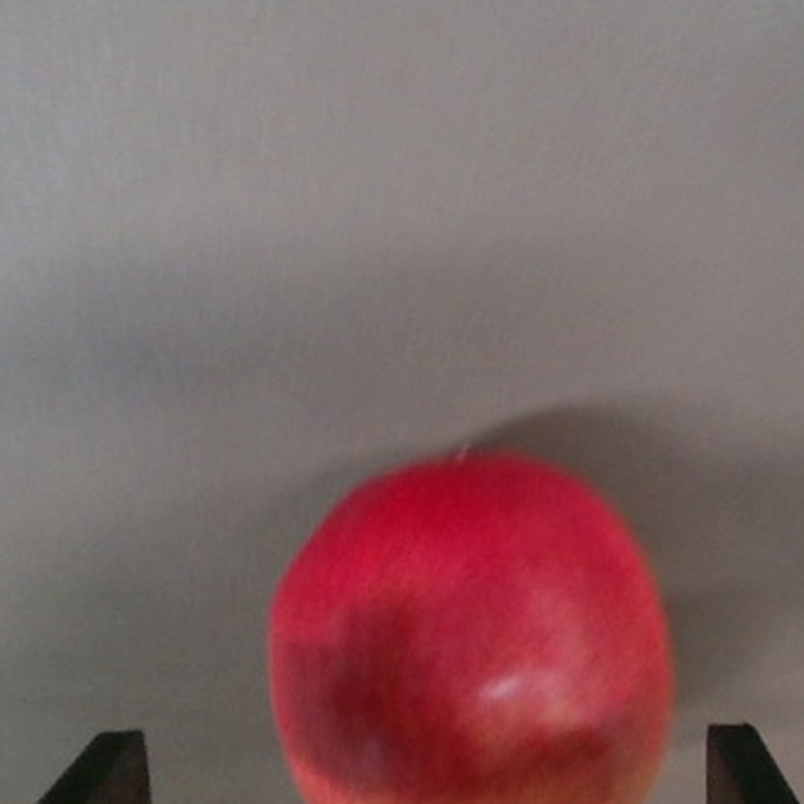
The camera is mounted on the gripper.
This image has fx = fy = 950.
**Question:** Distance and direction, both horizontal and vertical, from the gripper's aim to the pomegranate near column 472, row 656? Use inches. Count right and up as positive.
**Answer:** 0.3, 0.7

